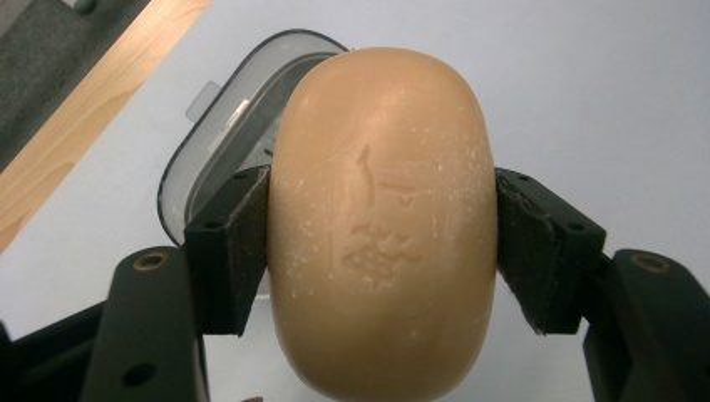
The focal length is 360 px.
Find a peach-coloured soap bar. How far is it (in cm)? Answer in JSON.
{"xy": [382, 218], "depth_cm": 8.2}
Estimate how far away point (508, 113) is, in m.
0.21
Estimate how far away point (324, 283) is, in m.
0.08
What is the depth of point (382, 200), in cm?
8.3
